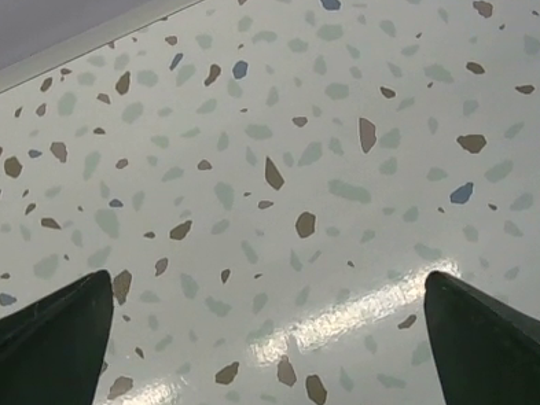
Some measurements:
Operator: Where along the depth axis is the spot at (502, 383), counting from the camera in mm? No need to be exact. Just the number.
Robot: 99
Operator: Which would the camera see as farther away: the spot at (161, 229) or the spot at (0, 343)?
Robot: spot at (161, 229)
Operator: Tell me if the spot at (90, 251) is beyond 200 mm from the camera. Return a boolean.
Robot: True
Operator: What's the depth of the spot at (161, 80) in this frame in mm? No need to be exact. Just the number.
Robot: 434
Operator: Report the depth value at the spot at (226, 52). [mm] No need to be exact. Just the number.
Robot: 432
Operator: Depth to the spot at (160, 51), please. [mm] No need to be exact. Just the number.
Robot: 441
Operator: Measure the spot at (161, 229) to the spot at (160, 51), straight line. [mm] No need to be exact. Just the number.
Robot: 149
